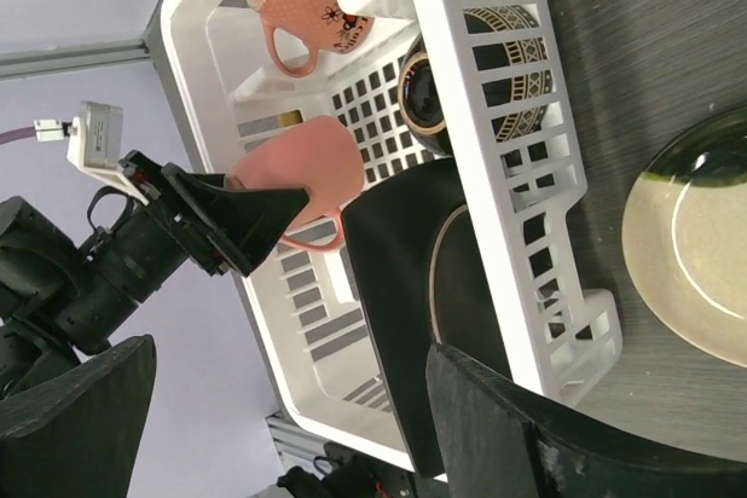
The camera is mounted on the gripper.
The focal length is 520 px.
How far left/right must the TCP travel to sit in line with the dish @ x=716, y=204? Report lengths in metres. About 0.245 metres to the right, I think.
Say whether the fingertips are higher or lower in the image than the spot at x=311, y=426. In the image, the fingertips appear higher than the spot at x=311, y=426.
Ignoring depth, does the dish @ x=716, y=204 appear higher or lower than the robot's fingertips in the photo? The dish @ x=716, y=204 is higher in the photo.
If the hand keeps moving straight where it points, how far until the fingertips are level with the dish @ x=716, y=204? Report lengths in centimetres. 14.8 centimetres in the pointing direction.
